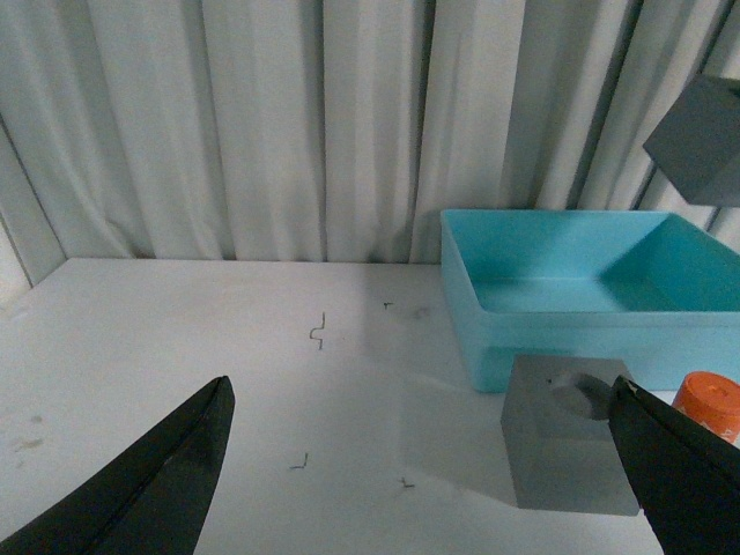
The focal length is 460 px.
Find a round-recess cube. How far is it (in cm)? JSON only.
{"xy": [568, 444], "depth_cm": 31.2}
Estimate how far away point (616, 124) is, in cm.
56.5
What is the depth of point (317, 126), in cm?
57.1
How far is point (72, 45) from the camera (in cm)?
52.6
